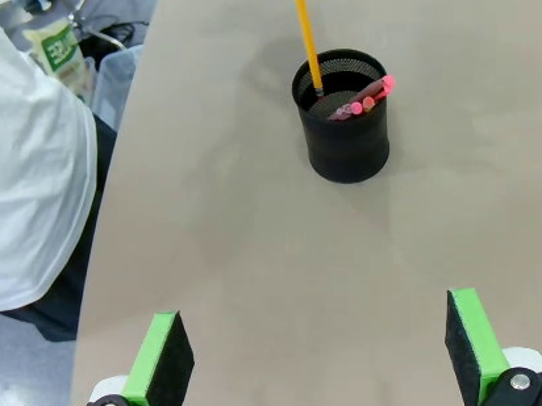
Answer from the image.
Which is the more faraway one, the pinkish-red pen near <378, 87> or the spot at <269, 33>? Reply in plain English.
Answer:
Of the pinkish-red pen near <378, 87> and the spot at <269, 33>, the more remote from the camera is the spot at <269, 33>.
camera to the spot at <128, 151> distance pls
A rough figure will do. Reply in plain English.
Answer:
The estimated depth of the spot at <128, 151> from the camera is 21 inches.
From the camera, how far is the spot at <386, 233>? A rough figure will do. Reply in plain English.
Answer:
As far as I can tell, the spot at <386, 233> is 17 inches from the camera.
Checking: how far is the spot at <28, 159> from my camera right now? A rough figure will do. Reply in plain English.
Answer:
The spot at <28, 159> has a depth from the camera of 22 inches.
